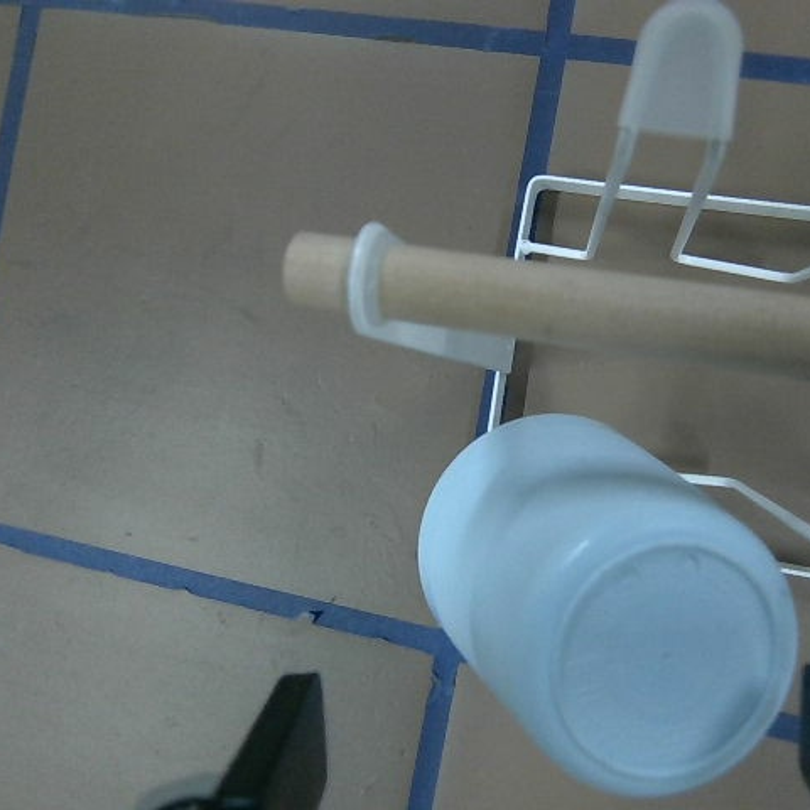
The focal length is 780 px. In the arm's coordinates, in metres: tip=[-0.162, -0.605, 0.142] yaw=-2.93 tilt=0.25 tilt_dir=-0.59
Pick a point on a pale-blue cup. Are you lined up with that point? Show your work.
Pale-blue cup: pixel (606, 606)
Where the gripper would land: (558, 693)
Gap right in the image: about 0.012 m
Gap up in the image: about 0.021 m
Image right, in the arm's axes = (cos(yaw), sin(yaw)) = (cos(-2.93), sin(-2.93)) = (-0.978, -0.210)
Image up, in the arm's axes = (-sin(yaw), cos(yaw)) = (0.210, -0.978)
Move = gap right * image right + gap up * image up = 0.012 * (-0.978, -0.210) + 0.021 * (0.210, -0.978) = (-0.007, -0.023) m
Goal = tip + move = (-0.162, -0.605) + (-0.007, -0.023) = (-0.169, -0.628) m
Length of the move = sqrt((-0.007)^2 + (-0.023)^2) = 0.024 m
Lined up (within 0.02 m)? 0.024 >= 0.02, so no
